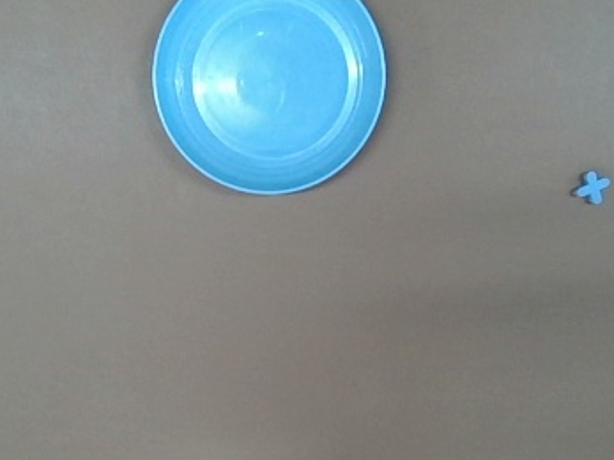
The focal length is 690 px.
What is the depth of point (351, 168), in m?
0.620
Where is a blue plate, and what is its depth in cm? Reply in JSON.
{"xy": [268, 64], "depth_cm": 60.2}
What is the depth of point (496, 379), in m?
0.650
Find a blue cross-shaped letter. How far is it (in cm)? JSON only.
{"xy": [591, 191], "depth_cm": 61.6}
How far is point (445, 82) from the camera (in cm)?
60.7
